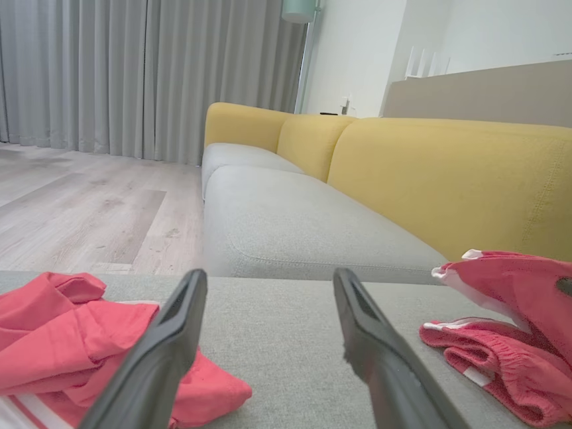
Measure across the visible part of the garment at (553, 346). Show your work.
Real span: about 13.2 cm
Edges: (539, 427), (569, 262)
Apparent span = sqrt((569 - 539)^2 + (427 - 262)^2) = 168 px
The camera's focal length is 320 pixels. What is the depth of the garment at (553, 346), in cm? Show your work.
Depth = focal length * real span / apparent span = 320 * 13.2 / 168 = 25.1 cm
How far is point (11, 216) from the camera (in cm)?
144.8
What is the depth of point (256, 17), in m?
3.10
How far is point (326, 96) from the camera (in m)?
2.61
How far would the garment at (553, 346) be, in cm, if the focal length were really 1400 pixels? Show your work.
Depth = focal length * real span / apparent span = 1400 * 13.2 / 168 = 110.0 cm
